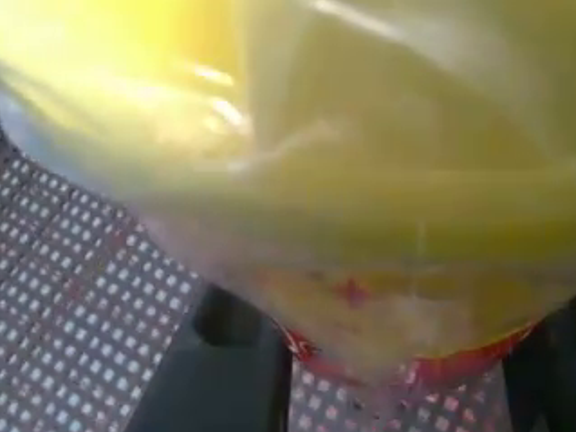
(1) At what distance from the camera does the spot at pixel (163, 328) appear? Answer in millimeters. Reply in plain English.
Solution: The spot at pixel (163, 328) lies at roughly 361 millimeters from the camera.
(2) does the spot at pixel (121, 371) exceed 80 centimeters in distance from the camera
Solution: no
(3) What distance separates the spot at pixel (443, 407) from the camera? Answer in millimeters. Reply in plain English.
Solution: From the lens, the spot at pixel (443, 407) is about 301 millimeters away.
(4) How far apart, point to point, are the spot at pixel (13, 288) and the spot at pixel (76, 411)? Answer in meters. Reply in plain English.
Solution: Between the spot at pixel (13, 288) and the spot at pixel (76, 411), the distance is 0.098 meters.
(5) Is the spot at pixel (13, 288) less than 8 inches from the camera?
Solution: no
